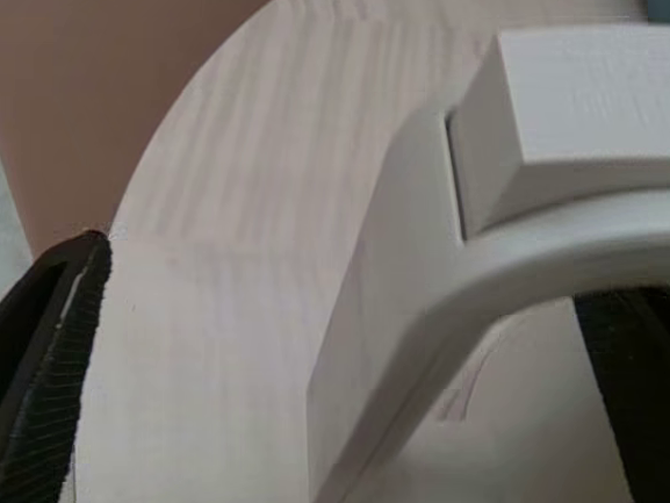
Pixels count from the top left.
Does the spot at pixel [286, 127] or the spot at pixel [260, 480] sit farther from the camera?
spot at pixel [286, 127]

From the camera's point of view, is the spot at pixel [638, 145] more than 5.9 inches away? Return a boolean.
false

So how far away from us is the spot at pixel [98, 442] in this picture in inches?
9.2

I'd like to know which is nearer the camera: the spot at pixel [634, 445] or the spot at pixel [218, 389].
spot at pixel [634, 445]

